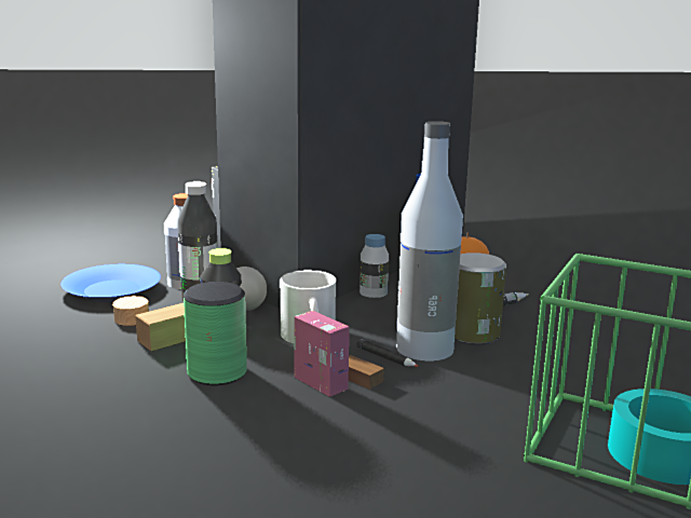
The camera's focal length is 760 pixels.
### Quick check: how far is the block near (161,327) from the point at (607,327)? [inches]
24.7

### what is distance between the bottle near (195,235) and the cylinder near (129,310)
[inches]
5.9

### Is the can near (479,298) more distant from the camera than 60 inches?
no

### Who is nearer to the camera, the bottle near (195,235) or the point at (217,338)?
point at (217,338)

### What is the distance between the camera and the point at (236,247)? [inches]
46.6

